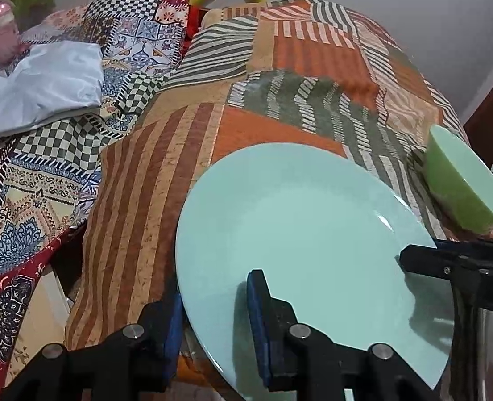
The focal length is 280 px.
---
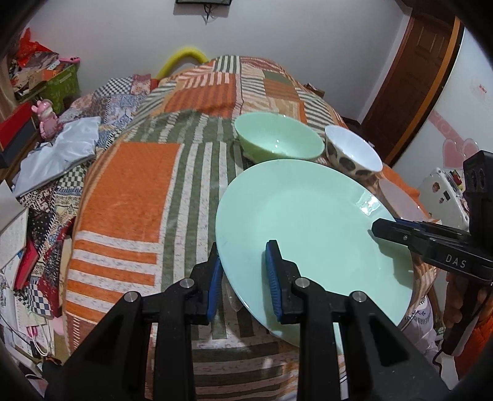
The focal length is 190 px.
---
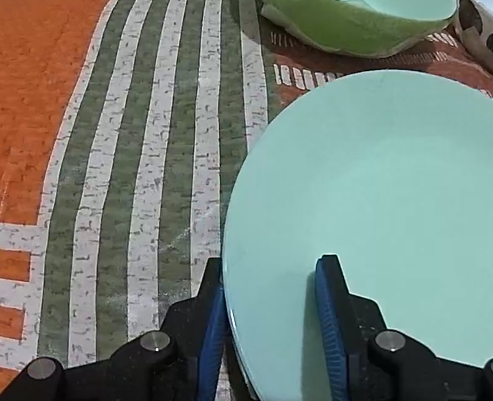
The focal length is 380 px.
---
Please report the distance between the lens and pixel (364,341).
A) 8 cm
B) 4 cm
A
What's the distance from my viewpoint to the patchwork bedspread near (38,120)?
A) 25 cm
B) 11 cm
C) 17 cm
C
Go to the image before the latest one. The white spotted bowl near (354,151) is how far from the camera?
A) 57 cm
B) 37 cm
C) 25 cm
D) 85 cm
B
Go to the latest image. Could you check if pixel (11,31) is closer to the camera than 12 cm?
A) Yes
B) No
B
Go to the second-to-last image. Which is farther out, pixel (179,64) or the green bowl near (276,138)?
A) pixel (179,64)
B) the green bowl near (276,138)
A
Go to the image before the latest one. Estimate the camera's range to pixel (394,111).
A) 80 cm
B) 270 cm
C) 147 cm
C
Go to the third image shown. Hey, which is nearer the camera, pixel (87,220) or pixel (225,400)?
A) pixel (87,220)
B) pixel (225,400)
B
